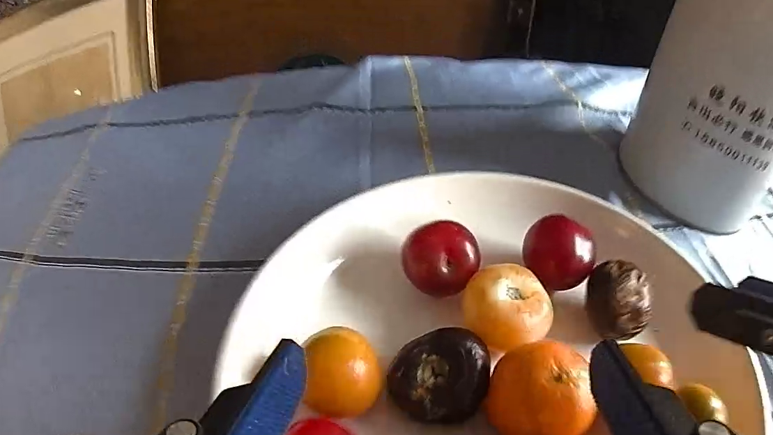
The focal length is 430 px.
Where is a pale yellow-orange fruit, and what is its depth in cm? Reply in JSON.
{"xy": [507, 304], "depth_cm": 18.4}
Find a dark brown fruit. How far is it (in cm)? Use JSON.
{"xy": [440, 374], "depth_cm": 16.8}
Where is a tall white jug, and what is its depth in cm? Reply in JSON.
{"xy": [745, 54], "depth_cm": 21.4}
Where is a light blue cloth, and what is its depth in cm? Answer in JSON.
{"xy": [126, 208], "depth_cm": 24.6}
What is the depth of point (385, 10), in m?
0.852
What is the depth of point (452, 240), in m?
0.203
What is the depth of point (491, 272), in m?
0.195
